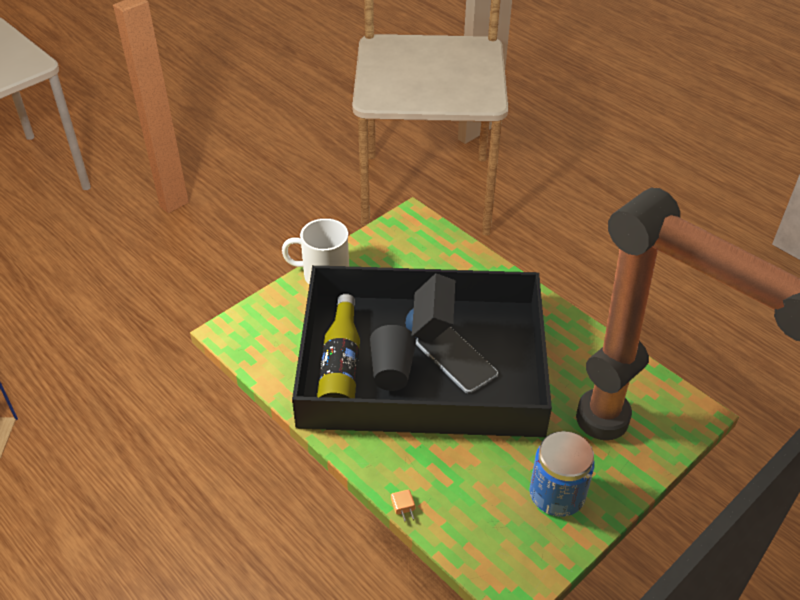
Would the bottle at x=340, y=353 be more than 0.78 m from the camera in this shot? yes
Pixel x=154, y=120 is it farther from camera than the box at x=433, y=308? yes
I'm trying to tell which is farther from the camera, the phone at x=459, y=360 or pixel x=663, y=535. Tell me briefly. Pixel x=663, y=535, by depth.
